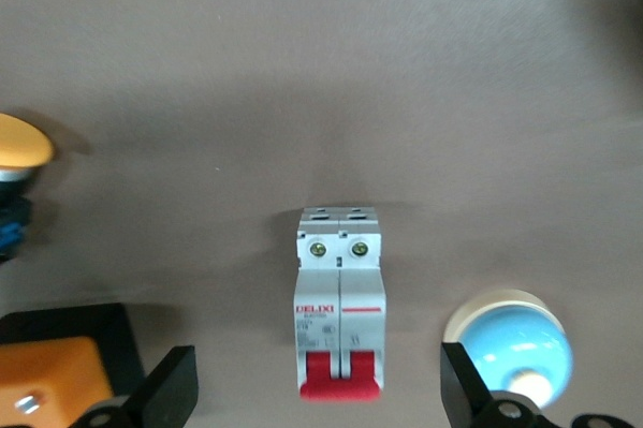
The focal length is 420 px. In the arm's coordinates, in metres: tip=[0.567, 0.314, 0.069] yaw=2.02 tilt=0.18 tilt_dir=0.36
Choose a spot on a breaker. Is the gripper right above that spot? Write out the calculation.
Breaker: pixel (340, 306)
Where the gripper would land: (320, 338)
Gap right in the image ≈ 0.008 m
Gap up in the image ≈ 0.015 m
Image right, in the arm's axes = (cos(yaw), sin(yaw)) = (cos(2.02), sin(2.02)) = (-0.434, 0.901)
Image up, in the arm's axes = (-sin(yaw), cos(yaw)) = (-0.901, -0.434)
Move = gap right × image right + gap up × image up = 0.008 × (-0.434, 0.901) + 0.015 × (-0.901, -0.434) = (-0.017, 0.001) m
Target = tip + move = (0.567, 0.314) + (-0.017, 0.001) = (0.550, 0.315) m
Length of the move = √((-0.017)² + 0.001²) = 0.017 m
Lined up (within 0.02 m)? 0.017 < 0.02, so yes
